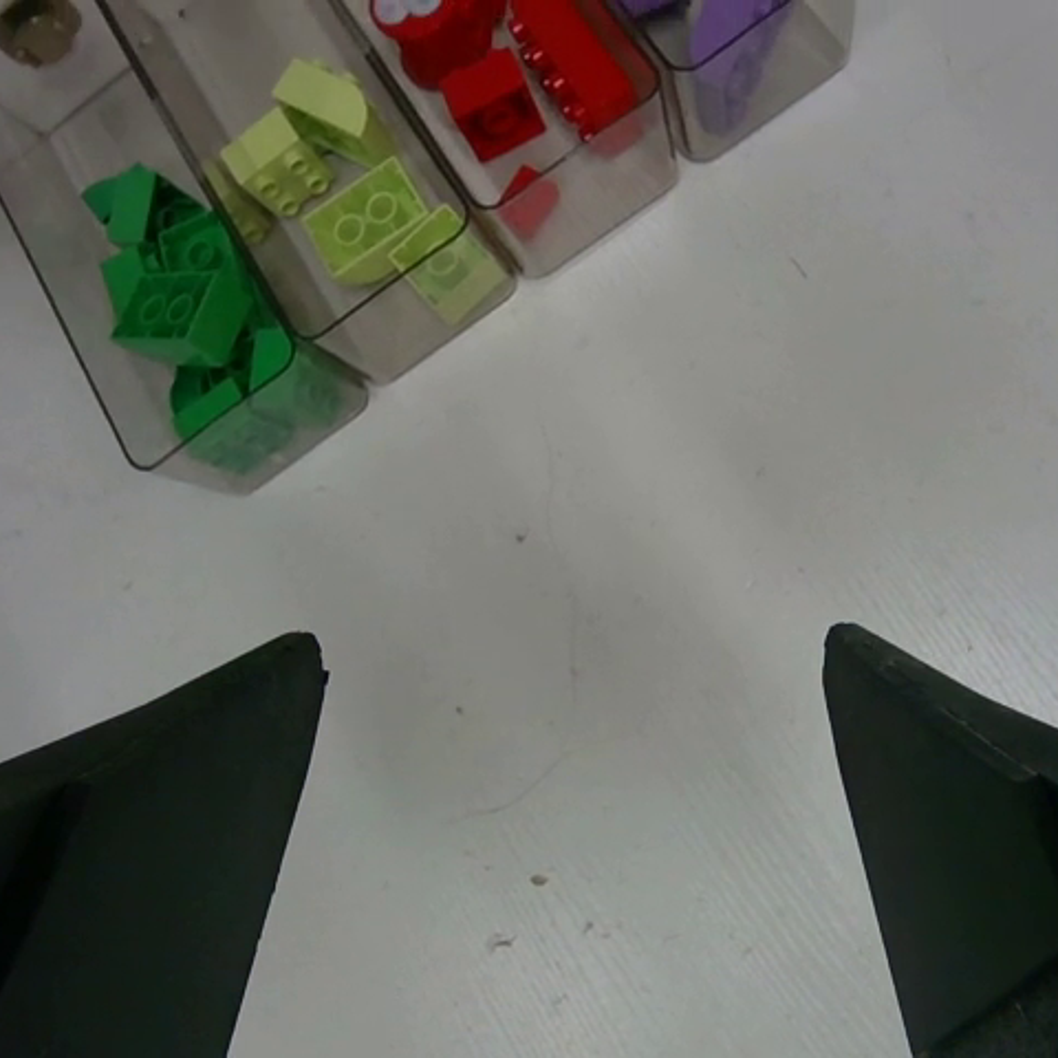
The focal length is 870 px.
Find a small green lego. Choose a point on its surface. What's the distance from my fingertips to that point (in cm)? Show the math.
Where the fingertips would meet: pixel (571, 648), depth ≈ 14.9 cm
Small green lego: pixel (272, 164), depth ≈ 35.2 cm
Forward = object depth − fingertip depth = 35.2 − 14.9 = 20.3 cm
Right of the fingertips ≈ -12.9 cm
Down from the fingertips ≈ -17.0 cm
Straight-line distance = √(forward² + right² + down²) = √(20.3² + (-12.9)² + (-17.0)²) = 29.5 cm
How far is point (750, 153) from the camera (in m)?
0.344
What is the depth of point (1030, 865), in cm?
7.7
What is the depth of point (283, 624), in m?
0.360
